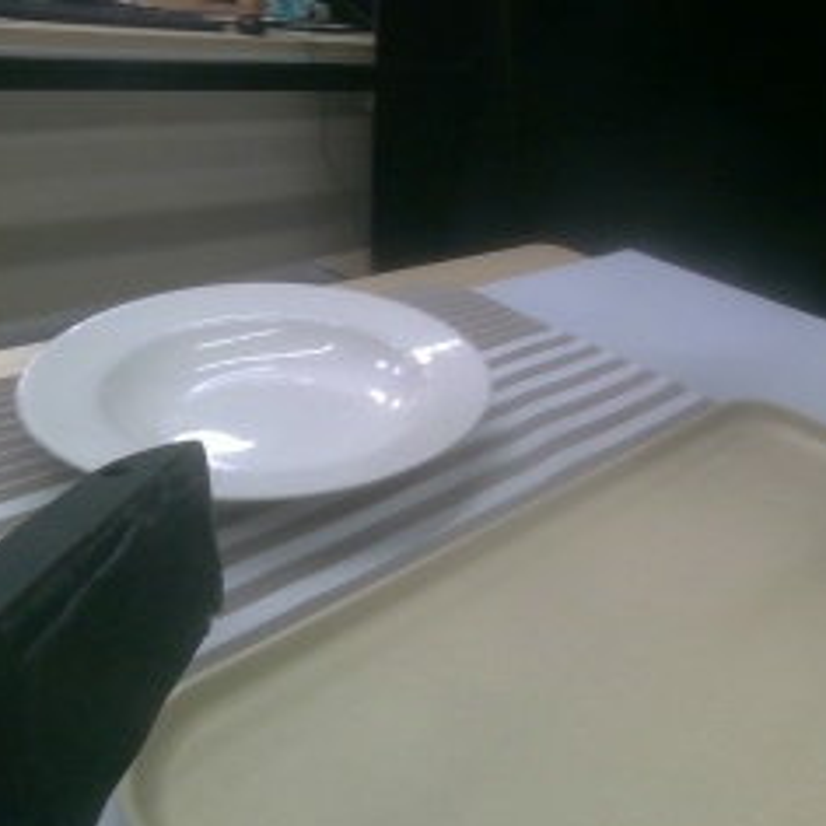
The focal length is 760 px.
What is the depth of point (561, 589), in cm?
30.0
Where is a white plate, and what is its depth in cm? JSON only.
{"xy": [323, 386], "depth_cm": 41.4}
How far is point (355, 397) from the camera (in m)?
0.407
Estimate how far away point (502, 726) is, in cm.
24.4
